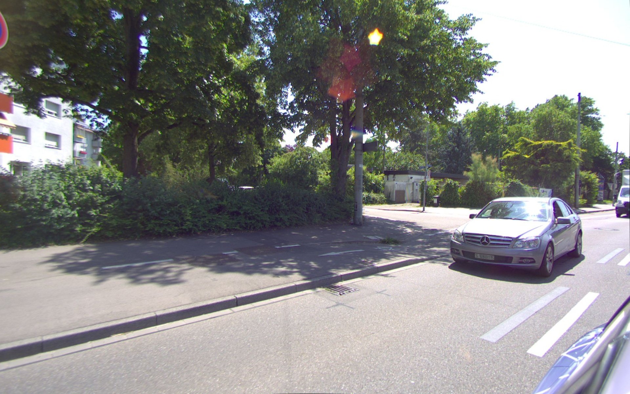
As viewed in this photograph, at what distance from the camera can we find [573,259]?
7.46m

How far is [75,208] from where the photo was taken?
7.84 m

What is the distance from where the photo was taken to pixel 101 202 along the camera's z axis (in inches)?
310

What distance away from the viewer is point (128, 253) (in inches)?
257

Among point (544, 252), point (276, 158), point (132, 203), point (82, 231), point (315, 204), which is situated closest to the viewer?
point (544, 252)

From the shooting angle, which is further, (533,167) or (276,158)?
(276,158)

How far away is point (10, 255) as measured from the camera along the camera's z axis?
595 cm

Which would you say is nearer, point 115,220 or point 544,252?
point 544,252

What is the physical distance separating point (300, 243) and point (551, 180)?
3051 cm

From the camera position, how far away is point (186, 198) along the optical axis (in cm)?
940

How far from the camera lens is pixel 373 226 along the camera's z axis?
12.9 metres

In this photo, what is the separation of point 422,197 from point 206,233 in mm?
24682

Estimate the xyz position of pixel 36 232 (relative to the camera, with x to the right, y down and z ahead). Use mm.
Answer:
(-5913, 811, 7035)

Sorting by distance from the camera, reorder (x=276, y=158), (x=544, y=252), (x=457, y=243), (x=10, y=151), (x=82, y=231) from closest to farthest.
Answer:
1. (x=544, y=252)
2. (x=457, y=243)
3. (x=82, y=231)
4. (x=10, y=151)
5. (x=276, y=158)

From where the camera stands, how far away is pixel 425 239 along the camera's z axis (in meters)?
10.7

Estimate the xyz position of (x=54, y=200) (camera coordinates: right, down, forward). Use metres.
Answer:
(-5.65, 0.15, 7.18)

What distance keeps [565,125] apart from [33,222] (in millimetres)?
77601

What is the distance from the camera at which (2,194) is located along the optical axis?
6553 millimetres

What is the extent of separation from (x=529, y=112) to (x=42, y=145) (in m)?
87.3

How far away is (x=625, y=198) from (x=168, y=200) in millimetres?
28346

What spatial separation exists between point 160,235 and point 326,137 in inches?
545

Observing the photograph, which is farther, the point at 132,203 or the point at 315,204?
the point at 315,204

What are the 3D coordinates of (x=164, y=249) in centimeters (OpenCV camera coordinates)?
(-310, 115, 691)
